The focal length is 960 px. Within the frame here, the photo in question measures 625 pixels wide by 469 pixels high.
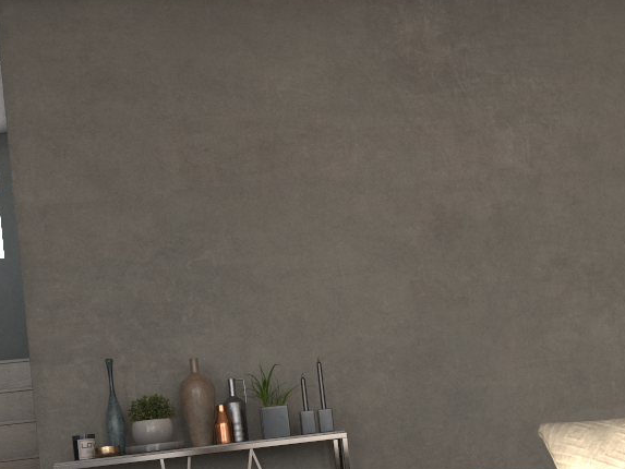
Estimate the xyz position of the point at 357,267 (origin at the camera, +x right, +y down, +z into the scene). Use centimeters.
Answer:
(19, 14, 420)

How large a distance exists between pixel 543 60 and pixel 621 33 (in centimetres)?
41

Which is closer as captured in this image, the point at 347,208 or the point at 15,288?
the point at 347,208

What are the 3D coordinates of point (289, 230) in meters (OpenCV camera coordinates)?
(-0.10, -0.01, 4.20)

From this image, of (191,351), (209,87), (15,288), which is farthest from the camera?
(15,288)

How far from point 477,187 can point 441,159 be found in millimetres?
200

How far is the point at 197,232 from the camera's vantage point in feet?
13.6

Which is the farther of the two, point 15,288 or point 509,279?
point 15,288

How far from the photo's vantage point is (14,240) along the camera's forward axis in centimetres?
573

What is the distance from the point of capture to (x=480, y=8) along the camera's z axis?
4.53m

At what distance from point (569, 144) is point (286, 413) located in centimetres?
181

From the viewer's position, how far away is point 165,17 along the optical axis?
4.35 metres

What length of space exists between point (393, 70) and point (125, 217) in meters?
1.34

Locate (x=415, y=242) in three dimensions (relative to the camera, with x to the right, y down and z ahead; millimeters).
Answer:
(449, 35, 4249)

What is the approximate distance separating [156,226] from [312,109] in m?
0.85

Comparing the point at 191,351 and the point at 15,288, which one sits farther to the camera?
the point at 15,288

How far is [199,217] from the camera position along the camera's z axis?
13.7ft

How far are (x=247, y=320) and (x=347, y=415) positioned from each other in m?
0.58

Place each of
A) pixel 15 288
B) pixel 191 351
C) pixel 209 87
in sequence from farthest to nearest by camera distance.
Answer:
pixel 15 288
pixel 209 87
pixel 191 351

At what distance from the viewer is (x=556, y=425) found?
1.62 metres

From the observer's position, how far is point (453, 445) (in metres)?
4.06

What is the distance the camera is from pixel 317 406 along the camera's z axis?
13.3 ft

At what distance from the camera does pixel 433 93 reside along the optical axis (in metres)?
4.42
